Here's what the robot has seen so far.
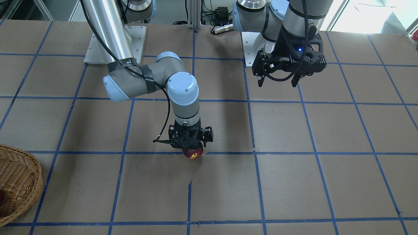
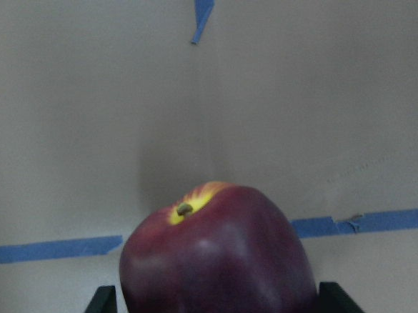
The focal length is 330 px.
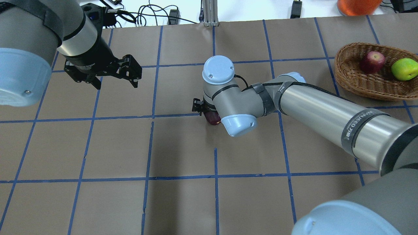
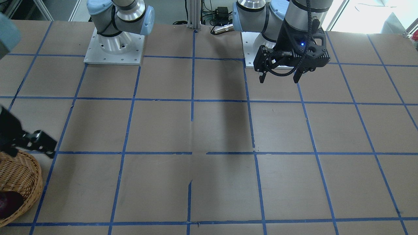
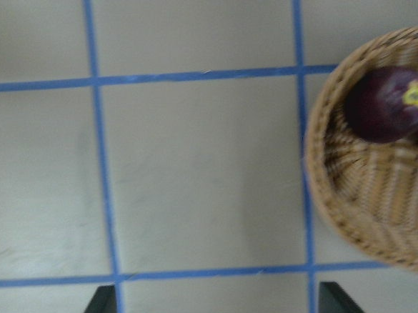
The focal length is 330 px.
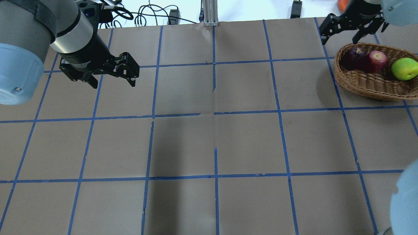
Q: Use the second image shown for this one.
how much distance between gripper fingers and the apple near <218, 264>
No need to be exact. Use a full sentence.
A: Distance from the claw tips to the apple near <218, 264> is estimated at 4 cm.
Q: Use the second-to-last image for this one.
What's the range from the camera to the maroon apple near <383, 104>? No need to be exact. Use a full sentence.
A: The camera sees the maroon apple near <383, 104> at a depth of 33 cm.
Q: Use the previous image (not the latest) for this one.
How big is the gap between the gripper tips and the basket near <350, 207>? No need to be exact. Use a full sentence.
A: From the fingertips, the distance to the basket near <350, 207> comes to 28 cm.
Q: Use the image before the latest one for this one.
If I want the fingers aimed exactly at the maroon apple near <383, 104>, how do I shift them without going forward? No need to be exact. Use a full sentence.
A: The planar move that aligns the end effector with the maroon apple near <383, 104> is 18 cm to the right and 11 cm up.
